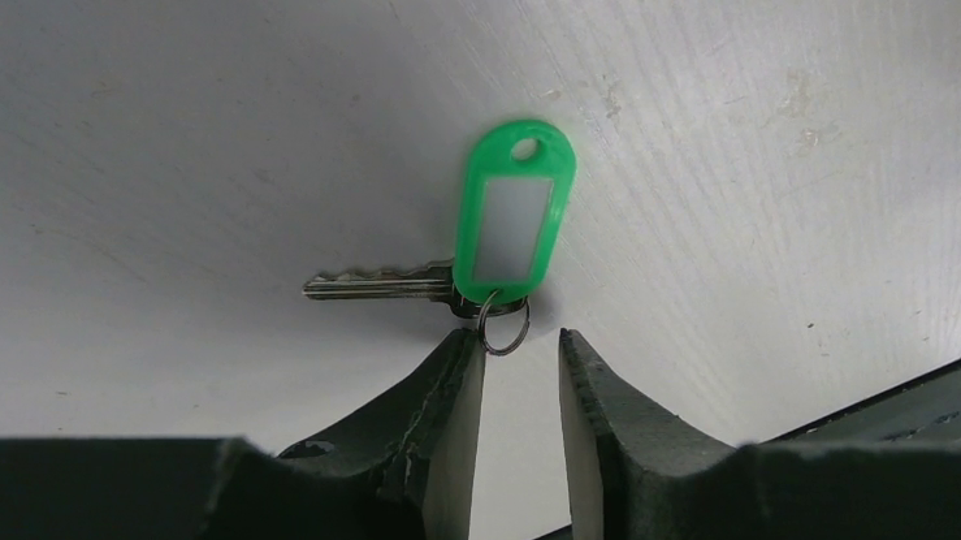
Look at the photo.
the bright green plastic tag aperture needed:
2.2 cm.
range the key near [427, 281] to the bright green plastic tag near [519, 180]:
3.4 cm.
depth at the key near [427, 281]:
13.0 cm.
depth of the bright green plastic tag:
11.3 cm.
